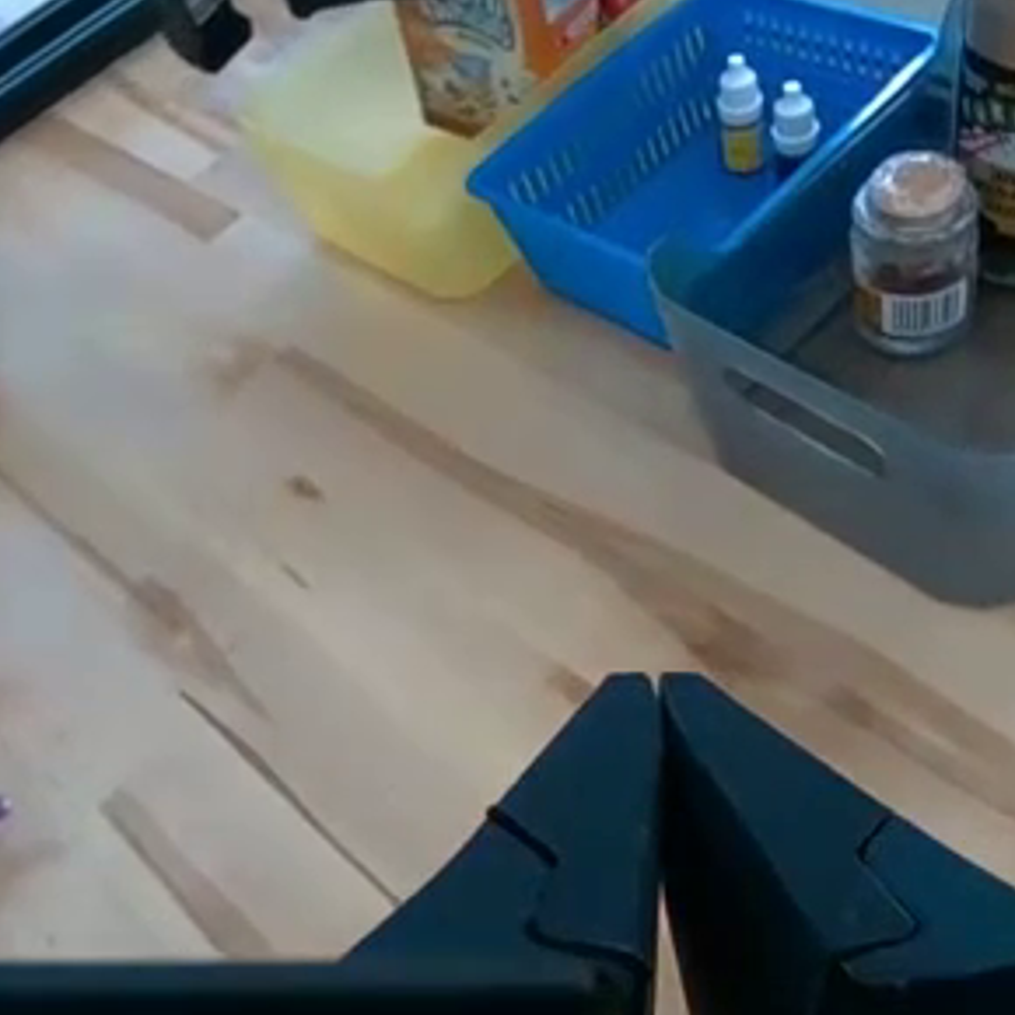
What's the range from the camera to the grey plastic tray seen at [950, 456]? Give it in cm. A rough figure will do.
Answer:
28cm
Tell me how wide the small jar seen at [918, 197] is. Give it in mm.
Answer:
39mm
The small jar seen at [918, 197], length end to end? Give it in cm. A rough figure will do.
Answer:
7cm
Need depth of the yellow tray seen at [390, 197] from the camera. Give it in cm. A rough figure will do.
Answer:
42cm
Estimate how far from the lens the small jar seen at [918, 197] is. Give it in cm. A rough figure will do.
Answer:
36cm
